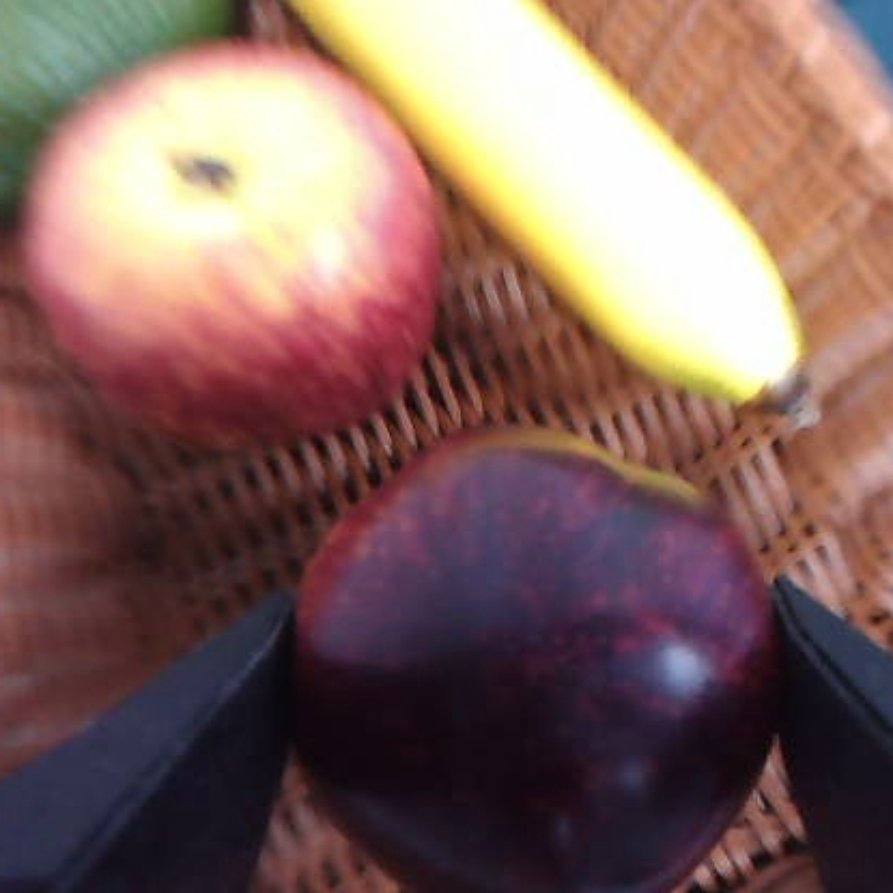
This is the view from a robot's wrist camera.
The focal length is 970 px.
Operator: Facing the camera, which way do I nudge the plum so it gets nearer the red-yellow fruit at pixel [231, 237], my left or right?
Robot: Right
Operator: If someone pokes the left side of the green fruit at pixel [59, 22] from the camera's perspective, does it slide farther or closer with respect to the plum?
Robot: Closer
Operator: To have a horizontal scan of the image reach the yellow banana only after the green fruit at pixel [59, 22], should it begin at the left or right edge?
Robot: Left
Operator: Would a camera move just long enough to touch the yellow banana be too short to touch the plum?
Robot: No
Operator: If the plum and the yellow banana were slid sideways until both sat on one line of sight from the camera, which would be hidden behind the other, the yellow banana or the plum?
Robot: The yellow banana
